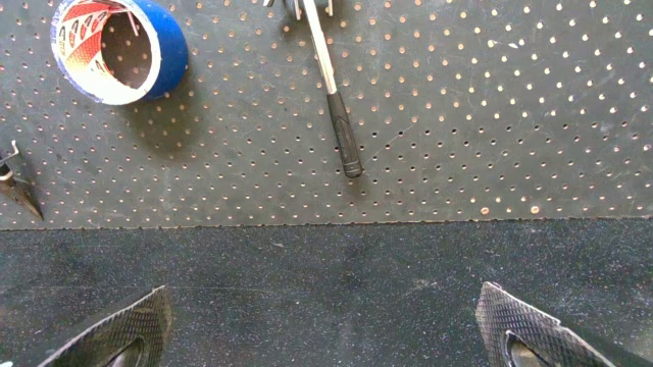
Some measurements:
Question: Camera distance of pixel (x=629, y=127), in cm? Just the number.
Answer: 30.9

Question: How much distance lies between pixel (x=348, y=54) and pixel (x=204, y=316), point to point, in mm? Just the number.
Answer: 263

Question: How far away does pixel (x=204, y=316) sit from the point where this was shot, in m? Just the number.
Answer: 0.286

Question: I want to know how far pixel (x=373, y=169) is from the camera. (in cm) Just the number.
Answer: 34.8

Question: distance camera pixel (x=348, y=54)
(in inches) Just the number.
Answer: 11.9

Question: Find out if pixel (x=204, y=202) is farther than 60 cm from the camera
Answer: no

